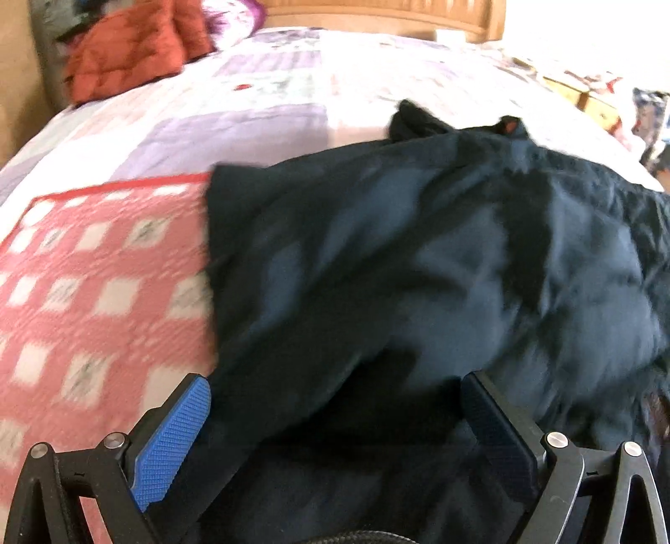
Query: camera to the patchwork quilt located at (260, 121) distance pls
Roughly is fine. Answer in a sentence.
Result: The image puts the patchwork quilt located at (260, 121) at a depth of 0.33 m.
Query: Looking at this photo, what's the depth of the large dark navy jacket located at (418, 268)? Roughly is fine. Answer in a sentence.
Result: In this image, the depth of the large dark navy jacket located at (418, 268) is roughly 0.12 m.
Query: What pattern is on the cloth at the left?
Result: A checked pattern.
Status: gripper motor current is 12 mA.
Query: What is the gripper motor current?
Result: 12 mA.
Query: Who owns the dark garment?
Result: Can't tell from the photo.
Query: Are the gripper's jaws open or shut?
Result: The gripper's jaws are open.
